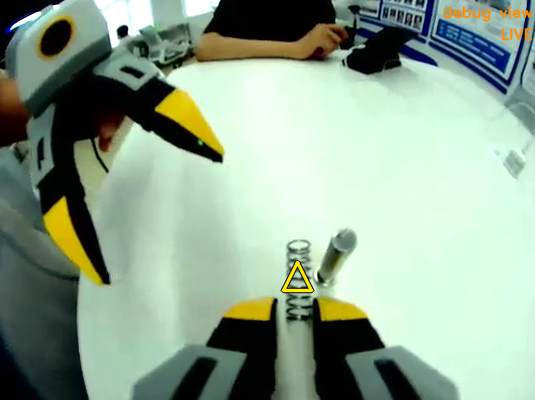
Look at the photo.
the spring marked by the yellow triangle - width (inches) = 0.7
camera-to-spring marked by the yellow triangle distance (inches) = 5.1
